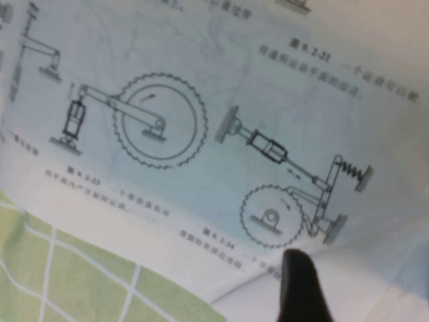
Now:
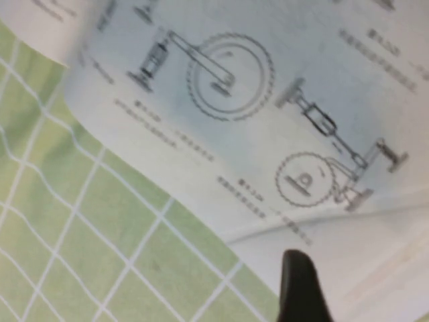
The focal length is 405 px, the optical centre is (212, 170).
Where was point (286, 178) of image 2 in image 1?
[251, 218]
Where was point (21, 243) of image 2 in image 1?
out of view
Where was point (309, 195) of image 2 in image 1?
[280, 233]
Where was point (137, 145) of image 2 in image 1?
[80, 217]
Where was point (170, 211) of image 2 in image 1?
[140, 281]
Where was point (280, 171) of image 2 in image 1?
[243, 211]
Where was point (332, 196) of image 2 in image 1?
[304, 230]
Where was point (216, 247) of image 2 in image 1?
[199, 311]
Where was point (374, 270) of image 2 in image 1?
[374, 308]
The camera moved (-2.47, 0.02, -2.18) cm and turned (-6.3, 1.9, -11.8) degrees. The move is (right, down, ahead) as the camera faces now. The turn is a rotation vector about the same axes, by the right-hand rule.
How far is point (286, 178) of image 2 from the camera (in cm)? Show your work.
Same point in image 1: (251, 218)
Lens distortion: small
Without the rotation = (251, 218) rotated by (6.3, -1.9, 11.8) degrees = (231, 179)
Shift in x = 231 - 286 = -55 px
Pixels from centre = 231 - 212 = 19 px
Depth = (focal length * move right - pixels from centre * move ahead) / shift = (405 * (-2.47) - 19 * (-2.18)) / (-55) = (-1000.35 - (-41.42)) / (-55) = -958.93 / (-55) = 17.4 cm
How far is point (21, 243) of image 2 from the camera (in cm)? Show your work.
Same point in image 1: out of view, so can't triangulate
Depth by eye ~ 27.3 cm
